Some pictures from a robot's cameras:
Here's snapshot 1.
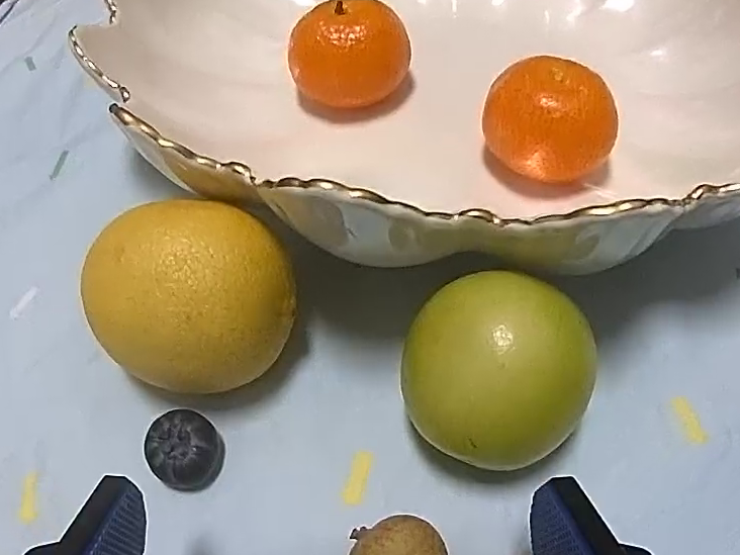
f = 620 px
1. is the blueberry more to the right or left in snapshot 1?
left
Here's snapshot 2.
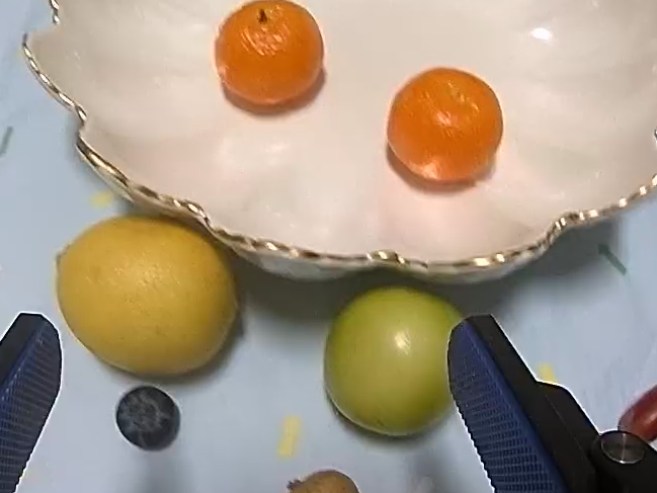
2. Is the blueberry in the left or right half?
left
